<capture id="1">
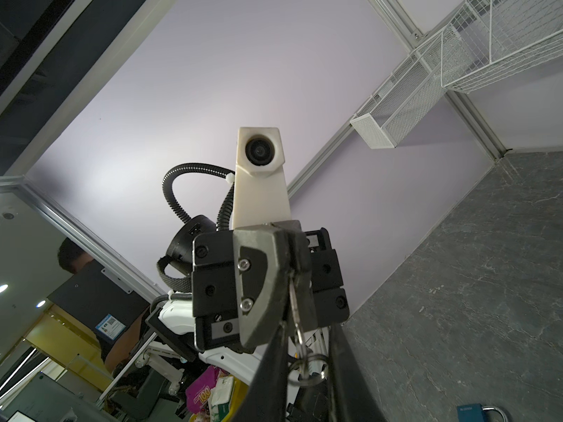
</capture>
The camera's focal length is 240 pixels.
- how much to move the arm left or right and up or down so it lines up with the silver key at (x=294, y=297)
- 0.003 m to the left and 0.011 m up
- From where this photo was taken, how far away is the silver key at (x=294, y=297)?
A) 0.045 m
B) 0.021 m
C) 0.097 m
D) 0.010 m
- C
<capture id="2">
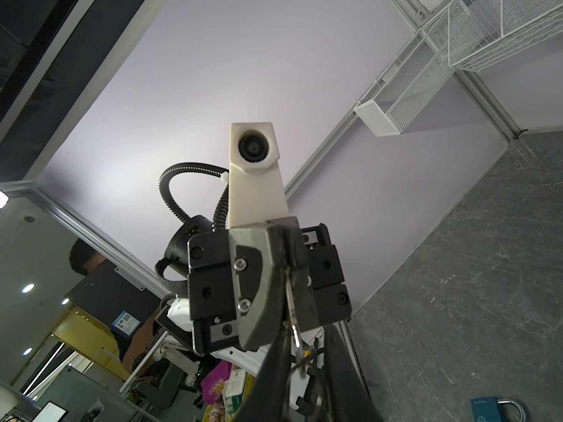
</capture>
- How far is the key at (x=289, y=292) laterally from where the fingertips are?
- 0.005 m to the left
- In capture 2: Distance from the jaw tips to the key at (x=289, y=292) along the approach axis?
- 0.007 m
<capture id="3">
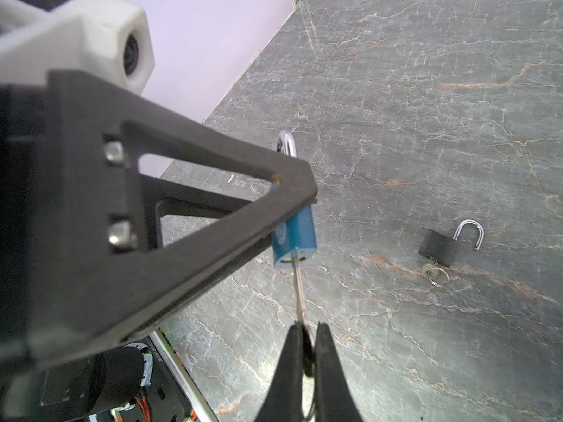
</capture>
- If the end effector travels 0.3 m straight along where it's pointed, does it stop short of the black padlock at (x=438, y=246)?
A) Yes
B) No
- B
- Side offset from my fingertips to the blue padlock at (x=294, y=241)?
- 0.004 m to the left
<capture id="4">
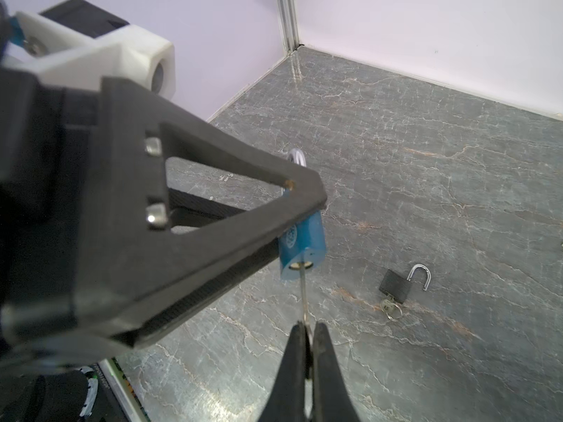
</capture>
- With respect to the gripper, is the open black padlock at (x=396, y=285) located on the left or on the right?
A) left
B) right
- B
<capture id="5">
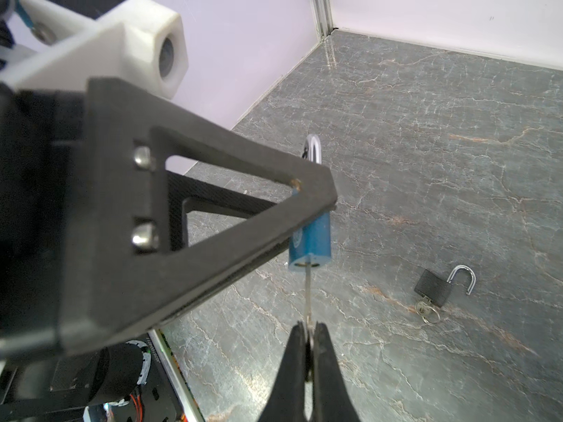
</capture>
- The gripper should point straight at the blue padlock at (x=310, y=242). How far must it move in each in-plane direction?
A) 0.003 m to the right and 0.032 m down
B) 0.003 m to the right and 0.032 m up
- B
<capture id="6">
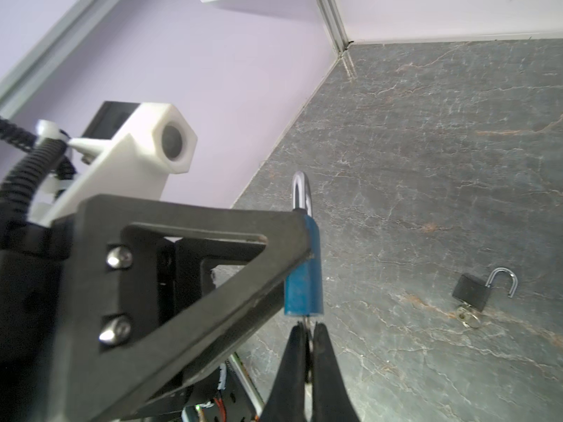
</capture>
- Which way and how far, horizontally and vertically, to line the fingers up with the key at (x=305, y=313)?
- 0.001 m to the right and 0.017 m up
